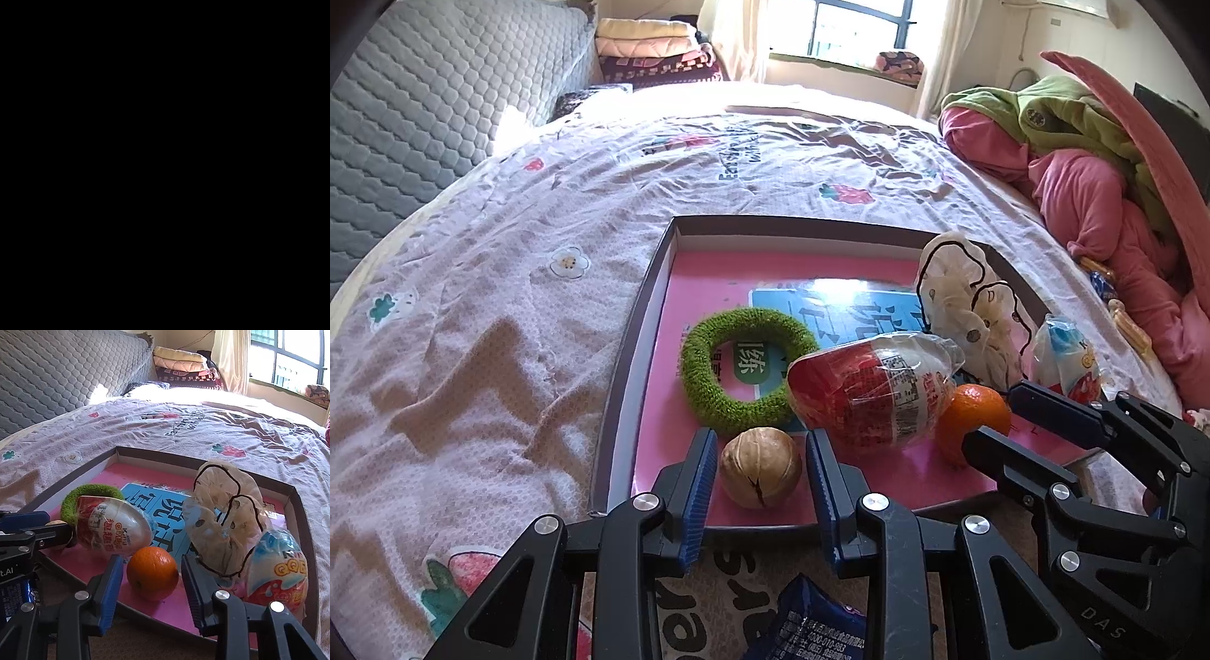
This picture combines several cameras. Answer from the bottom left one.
The orange @ (152,572) — how wide is it in reality in inches?
~1.4 in
What depth would a depth sensor at the camera report for the tray @ (298,517) in inches?
~7.0 in
How far is the orange @ (152,572) to the tray @ (298,517) in inches?
~7.6 in
